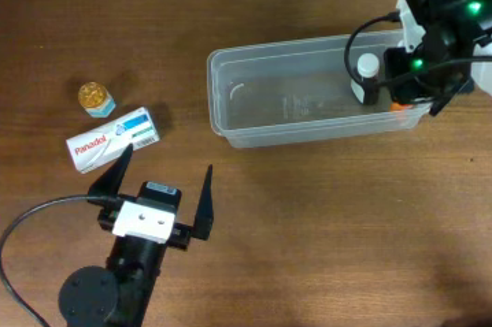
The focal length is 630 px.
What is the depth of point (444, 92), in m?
0.736
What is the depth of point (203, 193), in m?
0.729
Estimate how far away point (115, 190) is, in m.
0.747
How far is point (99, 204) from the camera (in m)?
0.711
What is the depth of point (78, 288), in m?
0.597
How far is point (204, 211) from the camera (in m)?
0.713
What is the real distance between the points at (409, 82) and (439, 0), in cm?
13.1
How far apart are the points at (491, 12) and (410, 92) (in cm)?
18.8
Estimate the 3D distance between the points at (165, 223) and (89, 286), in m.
0.151
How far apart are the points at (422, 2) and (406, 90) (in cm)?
11.9
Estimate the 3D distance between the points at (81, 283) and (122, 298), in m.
0.041
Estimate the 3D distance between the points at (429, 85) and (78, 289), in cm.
42.0
